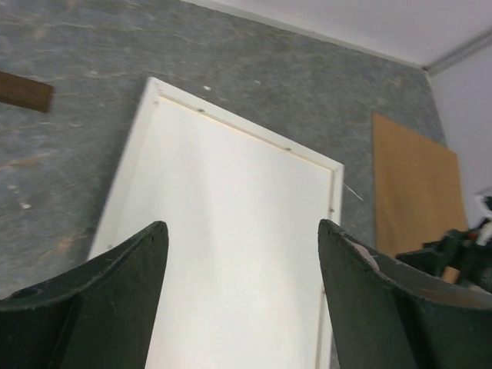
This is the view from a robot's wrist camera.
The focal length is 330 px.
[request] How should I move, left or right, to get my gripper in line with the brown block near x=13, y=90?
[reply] left
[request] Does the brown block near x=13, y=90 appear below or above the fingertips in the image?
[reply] above
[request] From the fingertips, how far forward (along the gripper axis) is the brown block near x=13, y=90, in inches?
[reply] 9.1
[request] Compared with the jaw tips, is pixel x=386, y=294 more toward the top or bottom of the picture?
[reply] bottom
